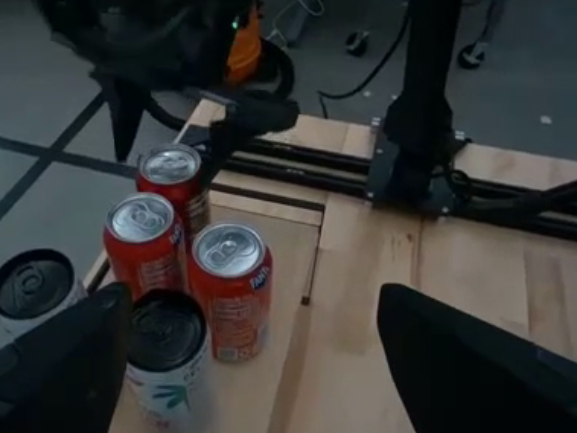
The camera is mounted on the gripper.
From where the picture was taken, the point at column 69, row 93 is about 243.3 cm away.
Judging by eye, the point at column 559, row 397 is 6.6 cm from the camera.
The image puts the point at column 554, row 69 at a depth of 273.0 cm.
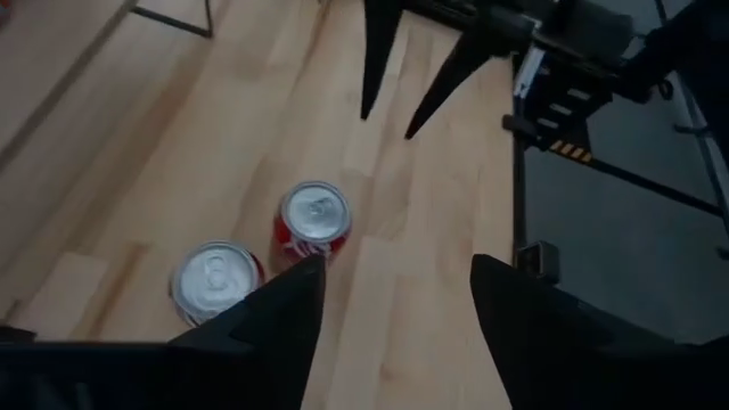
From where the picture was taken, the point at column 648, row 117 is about 225.0 cm away.
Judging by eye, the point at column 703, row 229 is 194.7 cm from the camera.
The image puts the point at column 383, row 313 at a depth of 39.5 cm.
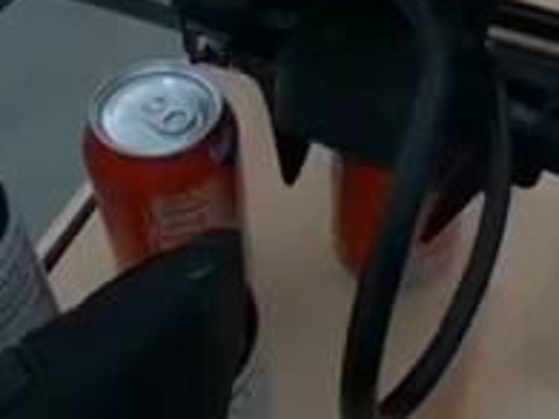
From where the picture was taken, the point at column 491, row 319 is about 62.3 cm away.
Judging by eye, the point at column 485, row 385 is 59.5 cm from the camera.
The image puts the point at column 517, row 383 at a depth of 59.4 cm.
